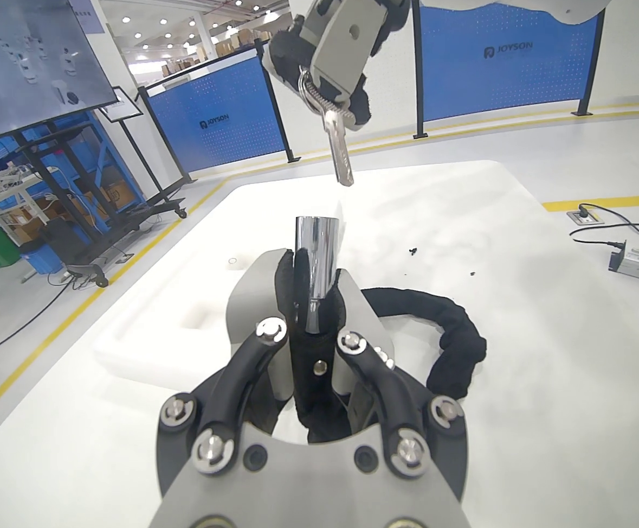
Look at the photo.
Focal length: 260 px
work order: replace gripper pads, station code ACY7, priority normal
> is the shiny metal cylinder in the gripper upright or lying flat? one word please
upright
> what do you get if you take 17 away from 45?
45 minus 17 is 28.
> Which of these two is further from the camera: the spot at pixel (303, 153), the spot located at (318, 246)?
the spot at pixel (303, 153)
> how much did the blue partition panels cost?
i can't tell what they cost from a photo.
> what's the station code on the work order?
the station code is ACY7.
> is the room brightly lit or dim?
it's brightly lit, with lots of lights on the ceiling.
